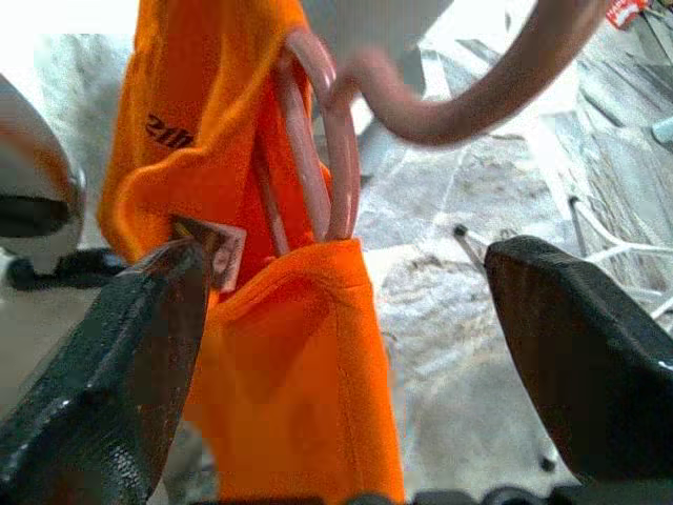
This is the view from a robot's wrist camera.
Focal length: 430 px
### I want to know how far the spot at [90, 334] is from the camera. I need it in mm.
64 millimeters

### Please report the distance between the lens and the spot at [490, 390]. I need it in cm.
95.5 centimeters

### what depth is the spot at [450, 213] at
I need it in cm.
107.3 centimeters

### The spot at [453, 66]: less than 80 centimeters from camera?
no

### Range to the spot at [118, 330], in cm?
6.3 centimeters

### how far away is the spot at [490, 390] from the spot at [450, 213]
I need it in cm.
42.8 centimeters

